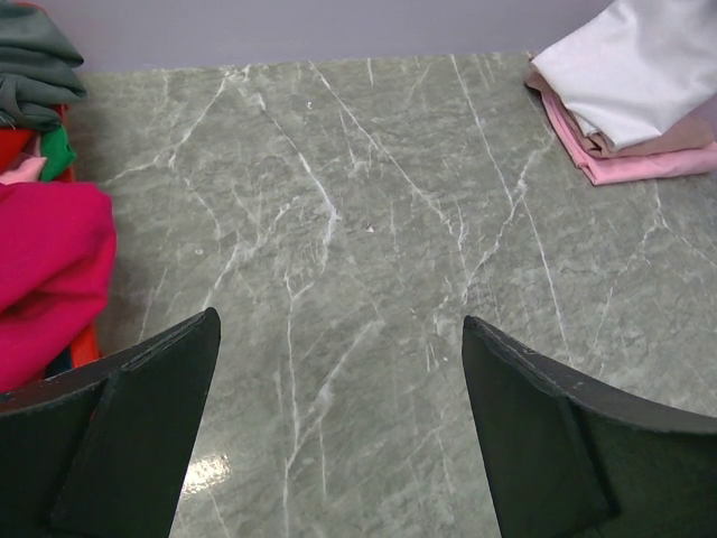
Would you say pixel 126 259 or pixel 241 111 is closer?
pixel 126 259

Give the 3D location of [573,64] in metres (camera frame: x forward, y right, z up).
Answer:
(0.610, 0.304, 0.292)

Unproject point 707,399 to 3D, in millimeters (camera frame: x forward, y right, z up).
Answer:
(462, 374, -136)

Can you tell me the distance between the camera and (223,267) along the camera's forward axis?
1.366 feet

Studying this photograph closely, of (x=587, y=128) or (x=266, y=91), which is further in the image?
(x=587, y=128)

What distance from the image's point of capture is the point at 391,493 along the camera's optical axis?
1.140 feet

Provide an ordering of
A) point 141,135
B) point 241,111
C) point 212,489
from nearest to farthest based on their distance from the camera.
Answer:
point 212,489, point 141,135, point 241,111

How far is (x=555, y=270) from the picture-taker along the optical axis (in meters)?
0.508

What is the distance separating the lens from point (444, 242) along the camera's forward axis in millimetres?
492

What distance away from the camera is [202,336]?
13.3 centimetres

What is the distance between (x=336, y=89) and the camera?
1.933 feet

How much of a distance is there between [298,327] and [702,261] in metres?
0.546

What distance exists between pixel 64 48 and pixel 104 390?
1.427 ft

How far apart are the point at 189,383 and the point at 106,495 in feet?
0.134

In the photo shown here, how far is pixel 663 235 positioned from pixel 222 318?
0.575 metres

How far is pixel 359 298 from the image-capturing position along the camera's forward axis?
43.1cm

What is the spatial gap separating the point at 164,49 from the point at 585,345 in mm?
590

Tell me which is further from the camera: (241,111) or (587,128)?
(587,128)

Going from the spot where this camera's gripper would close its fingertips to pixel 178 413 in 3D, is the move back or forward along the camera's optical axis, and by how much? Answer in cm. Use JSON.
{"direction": "back", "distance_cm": 3.3}

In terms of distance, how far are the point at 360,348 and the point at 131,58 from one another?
1.429ft

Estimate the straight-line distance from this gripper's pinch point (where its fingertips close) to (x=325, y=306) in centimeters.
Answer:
27.1

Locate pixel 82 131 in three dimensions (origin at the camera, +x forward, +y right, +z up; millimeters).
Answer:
(461, -292, 149)

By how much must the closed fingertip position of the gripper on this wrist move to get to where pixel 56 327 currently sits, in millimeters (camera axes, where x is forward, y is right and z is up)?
(111, -175, -16)

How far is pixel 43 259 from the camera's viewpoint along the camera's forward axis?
26.1 cm

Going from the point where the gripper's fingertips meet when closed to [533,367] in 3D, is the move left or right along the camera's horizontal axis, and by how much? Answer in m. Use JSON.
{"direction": "right", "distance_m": 0.045}

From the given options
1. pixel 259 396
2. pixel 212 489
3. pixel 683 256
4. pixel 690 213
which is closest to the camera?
pixel 212 489

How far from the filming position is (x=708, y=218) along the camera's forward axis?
628 mm
